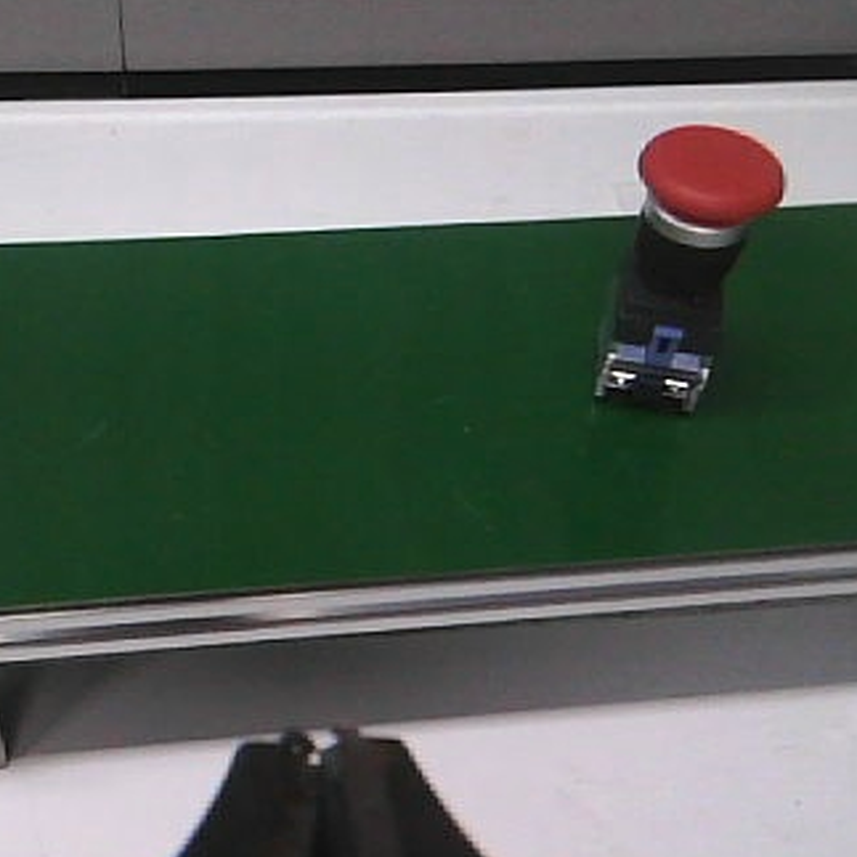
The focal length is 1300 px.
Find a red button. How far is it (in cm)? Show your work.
Location: (715, 176)
Edges: (643, 176), (784, 176)
Size in pixels = 784 − 643 = 141 px
True size ≈ 3.6 cm
Distance from the camera = focal length × true size ÷ size in pixels = 1300 × 3.6 ÷ 141 = 33.2 cm
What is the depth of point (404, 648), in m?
0.418
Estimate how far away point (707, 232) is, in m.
0.349
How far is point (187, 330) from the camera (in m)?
0.405
